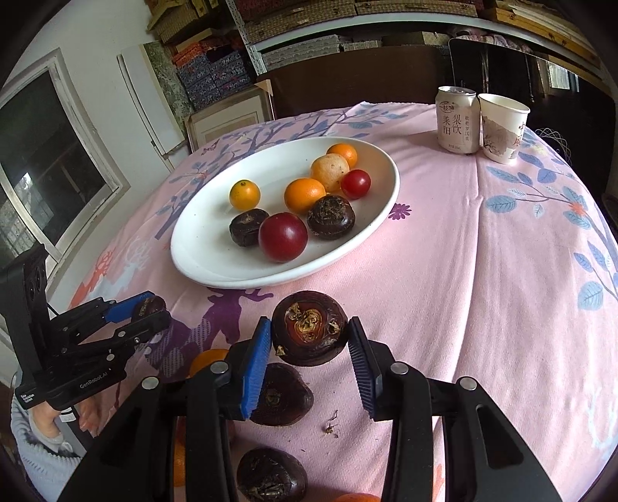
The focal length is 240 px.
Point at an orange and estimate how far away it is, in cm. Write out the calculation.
Pixel: (301, 194)
Opposite edges: (288, 208), (316, 180)
Apparent size = √((316 − 288)² + (208 − 180)²) = 40 px
True size ≈ 3.9 cm
Depth = focal length × true size / apparent size = 240 × 3.9 / 40 = 23.4 cm
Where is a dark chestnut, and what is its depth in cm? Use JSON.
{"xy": [308, 324], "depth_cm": 11.3}
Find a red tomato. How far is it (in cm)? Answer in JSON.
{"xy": [357, 182], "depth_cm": 21.9}
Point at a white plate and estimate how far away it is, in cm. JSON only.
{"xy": [204, 253], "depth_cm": 23.9}
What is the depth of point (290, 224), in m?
0.18
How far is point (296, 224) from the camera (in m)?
0.19
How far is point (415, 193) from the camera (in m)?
0.23
